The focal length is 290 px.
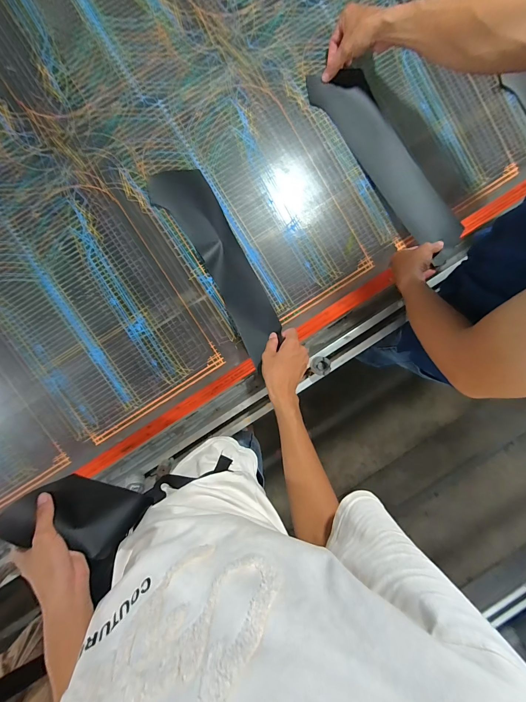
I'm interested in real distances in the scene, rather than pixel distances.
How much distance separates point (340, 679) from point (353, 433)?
56.34 inches

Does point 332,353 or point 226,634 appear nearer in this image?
point 226,634

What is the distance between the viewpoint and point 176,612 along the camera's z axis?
28.1cm

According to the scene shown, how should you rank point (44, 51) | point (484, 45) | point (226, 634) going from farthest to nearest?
point (44, 51) > point (484, 45) > point (226, 634)

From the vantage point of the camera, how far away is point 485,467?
1.52m

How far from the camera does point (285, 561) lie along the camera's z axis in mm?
285

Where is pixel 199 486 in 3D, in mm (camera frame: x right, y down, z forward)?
(-99, 211, 454)

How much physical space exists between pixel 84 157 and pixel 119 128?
94 mm

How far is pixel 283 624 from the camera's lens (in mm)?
216

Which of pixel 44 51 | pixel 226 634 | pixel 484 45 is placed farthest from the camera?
pixel 44 51

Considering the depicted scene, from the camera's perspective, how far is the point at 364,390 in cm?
150.6

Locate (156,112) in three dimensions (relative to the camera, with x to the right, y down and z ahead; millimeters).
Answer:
(-221, -494, 603)

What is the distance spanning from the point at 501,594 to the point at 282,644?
0.89 m

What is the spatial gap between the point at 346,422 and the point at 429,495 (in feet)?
1.82

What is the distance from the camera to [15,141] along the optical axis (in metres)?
0.60

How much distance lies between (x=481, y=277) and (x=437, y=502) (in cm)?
152.8

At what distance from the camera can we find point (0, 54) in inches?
23.23

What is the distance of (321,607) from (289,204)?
0.65 meters

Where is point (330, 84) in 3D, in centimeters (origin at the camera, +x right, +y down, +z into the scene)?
(14.3, -56.4, 61.6)

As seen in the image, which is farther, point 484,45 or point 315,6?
point 315,6

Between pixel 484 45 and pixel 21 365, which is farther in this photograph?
pixel 21 365

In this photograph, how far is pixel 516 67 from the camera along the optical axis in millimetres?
442

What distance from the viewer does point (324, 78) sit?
0.61 m
